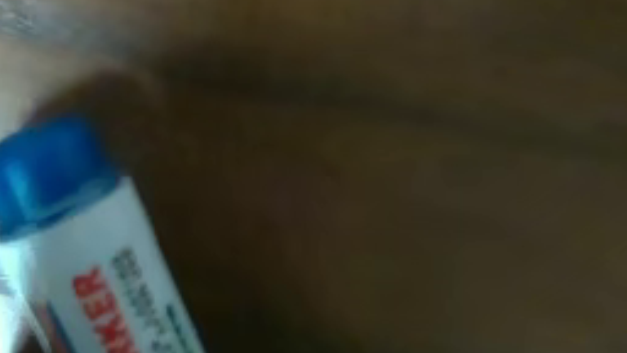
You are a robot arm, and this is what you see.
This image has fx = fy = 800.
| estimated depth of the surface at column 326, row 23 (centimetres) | 9.1 |
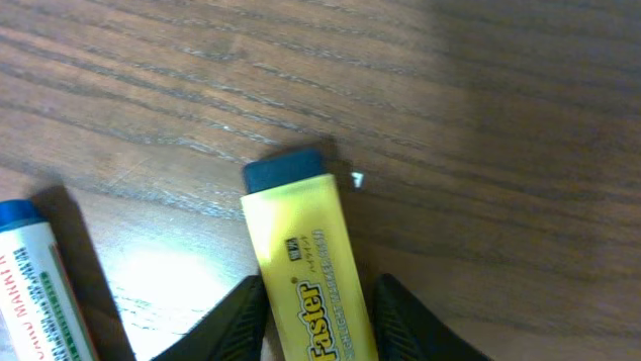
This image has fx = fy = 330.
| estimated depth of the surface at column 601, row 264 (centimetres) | 10.1 |
